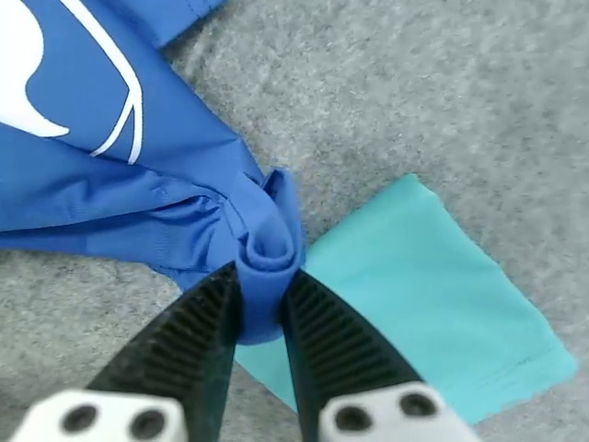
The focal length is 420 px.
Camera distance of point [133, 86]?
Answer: Around 184 mm
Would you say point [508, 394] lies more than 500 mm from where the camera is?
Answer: No
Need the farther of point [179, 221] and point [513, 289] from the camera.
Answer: Point [513, 289]
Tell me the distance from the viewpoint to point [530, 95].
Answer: Around 237 mm
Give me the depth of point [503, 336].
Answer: Around 255 mm
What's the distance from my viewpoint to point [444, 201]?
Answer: Around 249 mm
